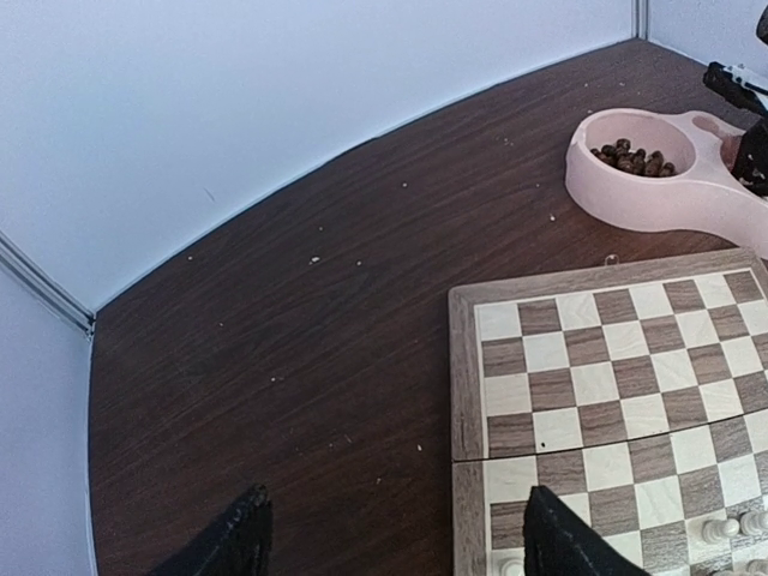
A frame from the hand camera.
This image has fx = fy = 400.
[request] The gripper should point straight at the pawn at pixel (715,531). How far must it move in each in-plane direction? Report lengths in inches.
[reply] 7.5 right, then 4.2 down
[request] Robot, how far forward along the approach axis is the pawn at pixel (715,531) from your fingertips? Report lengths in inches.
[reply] 1.2
